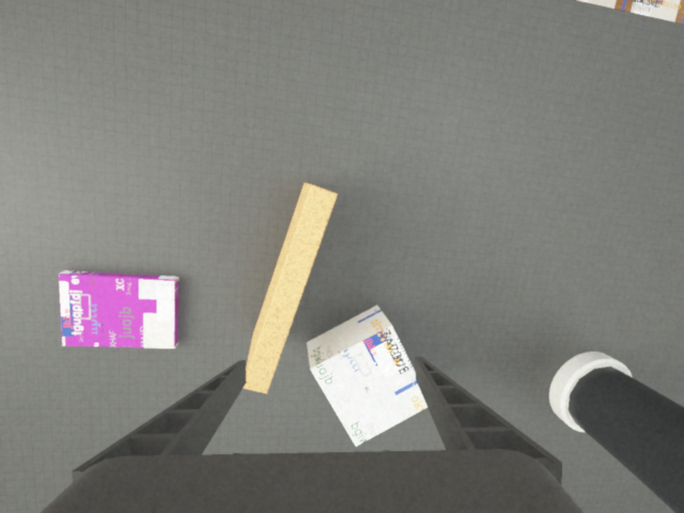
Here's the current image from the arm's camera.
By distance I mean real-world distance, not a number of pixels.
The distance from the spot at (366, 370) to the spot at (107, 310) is 23 cm.
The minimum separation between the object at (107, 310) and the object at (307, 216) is 7 cm.
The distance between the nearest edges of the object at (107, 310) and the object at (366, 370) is 12 cm.
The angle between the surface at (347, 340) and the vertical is 0 deg.
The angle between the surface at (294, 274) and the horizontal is 0 deg.
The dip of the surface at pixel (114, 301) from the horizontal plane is 0 deg.
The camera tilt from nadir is 15 deg.
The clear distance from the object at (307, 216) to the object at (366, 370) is 3 cm.
